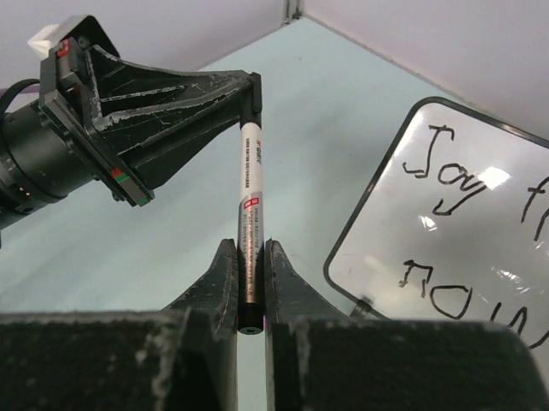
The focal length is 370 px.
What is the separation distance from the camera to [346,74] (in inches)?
25.13

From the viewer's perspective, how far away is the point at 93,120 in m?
0.175

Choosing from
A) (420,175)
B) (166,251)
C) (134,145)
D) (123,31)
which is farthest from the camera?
(123,31)

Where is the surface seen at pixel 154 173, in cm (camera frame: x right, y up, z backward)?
(-6.8, 1.8, -20.7)

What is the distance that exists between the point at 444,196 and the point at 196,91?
0.246 meters

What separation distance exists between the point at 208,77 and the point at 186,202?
0.948 ft

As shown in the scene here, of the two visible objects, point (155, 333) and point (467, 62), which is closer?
point (155, 333)

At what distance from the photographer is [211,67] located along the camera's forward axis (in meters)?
0.645

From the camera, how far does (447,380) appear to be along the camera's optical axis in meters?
0.032

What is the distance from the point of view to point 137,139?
0.187 metres

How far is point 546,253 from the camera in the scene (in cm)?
31.1

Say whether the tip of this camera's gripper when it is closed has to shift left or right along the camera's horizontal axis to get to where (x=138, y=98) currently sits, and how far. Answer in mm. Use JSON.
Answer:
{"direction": "left", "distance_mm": 66}

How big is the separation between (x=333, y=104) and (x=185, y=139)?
0.436 meters

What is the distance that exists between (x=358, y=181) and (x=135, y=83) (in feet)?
1.148

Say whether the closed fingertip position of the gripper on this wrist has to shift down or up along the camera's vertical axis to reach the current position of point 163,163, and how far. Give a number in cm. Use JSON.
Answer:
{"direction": "up", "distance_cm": 4.2}

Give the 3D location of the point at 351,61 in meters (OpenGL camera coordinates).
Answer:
(0.133, 0.254, -0.655)

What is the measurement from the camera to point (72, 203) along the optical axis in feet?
1.537

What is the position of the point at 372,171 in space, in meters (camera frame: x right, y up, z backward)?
(0.135, 0.047, -0.518)

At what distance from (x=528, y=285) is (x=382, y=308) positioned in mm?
125

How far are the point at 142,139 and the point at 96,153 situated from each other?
26mm

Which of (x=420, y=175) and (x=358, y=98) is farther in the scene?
(x=358, y=98)

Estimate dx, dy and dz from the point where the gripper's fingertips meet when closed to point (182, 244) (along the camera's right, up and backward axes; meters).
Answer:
(-0.103, -0.029, -0.289)

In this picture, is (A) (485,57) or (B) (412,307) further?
(A) (485,57)

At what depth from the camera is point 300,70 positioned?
644mm

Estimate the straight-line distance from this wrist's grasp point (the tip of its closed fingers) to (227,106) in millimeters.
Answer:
88

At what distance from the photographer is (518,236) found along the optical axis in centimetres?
31.8

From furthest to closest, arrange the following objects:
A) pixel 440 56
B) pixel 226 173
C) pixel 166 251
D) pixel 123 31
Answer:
pixel 440 56, pixel 123 31, pixel 226 173, pixel 166 251
